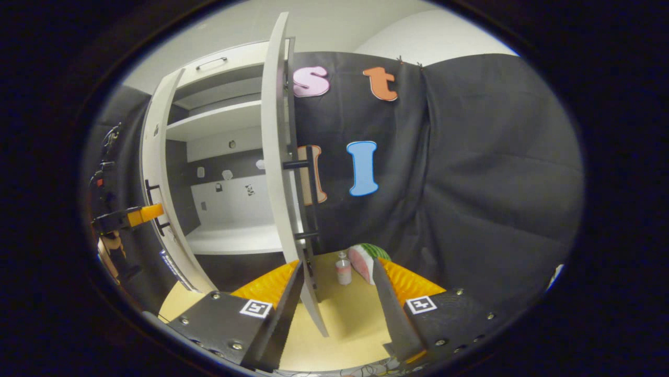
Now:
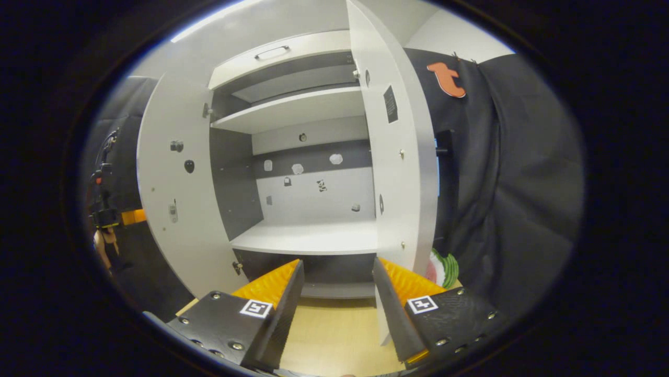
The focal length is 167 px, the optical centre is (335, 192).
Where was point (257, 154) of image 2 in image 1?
[191, 161]
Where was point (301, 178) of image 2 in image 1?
[231, 183]
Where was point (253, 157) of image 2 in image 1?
[187, 164]
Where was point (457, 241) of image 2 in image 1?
[389, 235]
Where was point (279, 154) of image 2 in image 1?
[210, 161]
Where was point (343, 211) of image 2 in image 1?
[271, 213]
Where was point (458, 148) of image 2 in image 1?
[383, 149]
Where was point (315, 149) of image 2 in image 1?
[243, 155]
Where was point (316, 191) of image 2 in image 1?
[246, 196]
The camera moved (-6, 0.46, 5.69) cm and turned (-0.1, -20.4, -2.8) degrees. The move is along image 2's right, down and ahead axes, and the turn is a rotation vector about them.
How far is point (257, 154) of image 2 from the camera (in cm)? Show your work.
Match in image 1: (191, 161)
Lens distortion: too large to triangulate
Estimated depth ≈ 62.2 cm
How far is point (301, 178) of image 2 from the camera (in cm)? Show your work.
Match in image 1: (231, 183)
Lens distortion: too large to triangulate
Estimated depth ≈ 63.6 cm
